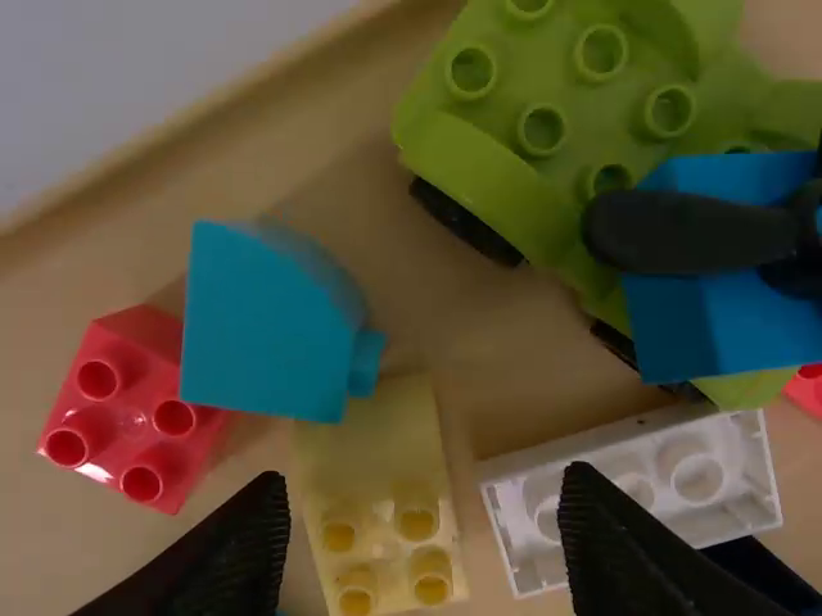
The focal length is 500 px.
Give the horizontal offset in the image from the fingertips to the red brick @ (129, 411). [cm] left: 6.1 centimeters
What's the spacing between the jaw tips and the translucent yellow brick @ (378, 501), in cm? 1.8 centimeters
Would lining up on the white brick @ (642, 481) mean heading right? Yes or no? yes
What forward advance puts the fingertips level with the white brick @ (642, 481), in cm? 1.8 centimeters
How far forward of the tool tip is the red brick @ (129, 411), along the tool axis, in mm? 14 millimeters
